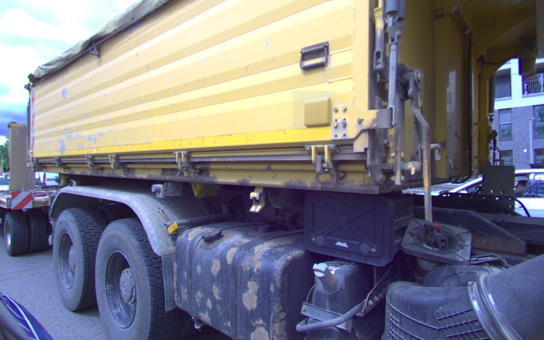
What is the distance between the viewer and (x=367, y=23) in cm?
113

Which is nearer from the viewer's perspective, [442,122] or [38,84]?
[442,122]

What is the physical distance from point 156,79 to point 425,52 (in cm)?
132

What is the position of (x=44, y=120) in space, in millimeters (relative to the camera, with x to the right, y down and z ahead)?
(-2637, -555, 3599)

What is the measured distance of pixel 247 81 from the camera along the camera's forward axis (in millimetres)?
1815

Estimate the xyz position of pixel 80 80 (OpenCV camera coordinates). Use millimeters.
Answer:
(-1694, -771, 2749)

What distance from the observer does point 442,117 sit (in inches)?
46.4

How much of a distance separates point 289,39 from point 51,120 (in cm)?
325

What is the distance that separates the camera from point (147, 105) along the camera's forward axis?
173 centimetres

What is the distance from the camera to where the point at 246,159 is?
1.54 m

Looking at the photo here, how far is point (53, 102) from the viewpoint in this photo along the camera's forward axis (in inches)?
132

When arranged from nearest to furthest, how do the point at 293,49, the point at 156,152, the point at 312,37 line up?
the point at 312,37 → the point at 293,49 → the point at 156,152

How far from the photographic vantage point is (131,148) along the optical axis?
92.2 inches

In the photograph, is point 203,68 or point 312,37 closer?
point 312,37

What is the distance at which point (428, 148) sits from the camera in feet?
3.92

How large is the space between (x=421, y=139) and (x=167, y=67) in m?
1.24

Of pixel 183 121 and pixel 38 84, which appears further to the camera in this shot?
pixel 38 84

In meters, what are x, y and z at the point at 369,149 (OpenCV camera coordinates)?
(0.35, -0.07, 1.13)

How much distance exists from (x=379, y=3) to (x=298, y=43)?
0.36m

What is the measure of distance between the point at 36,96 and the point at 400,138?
437 cm

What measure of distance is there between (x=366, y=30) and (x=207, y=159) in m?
0.93

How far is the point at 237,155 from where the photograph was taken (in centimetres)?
150

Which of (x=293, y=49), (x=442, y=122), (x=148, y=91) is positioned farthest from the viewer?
(x=148, y=91)
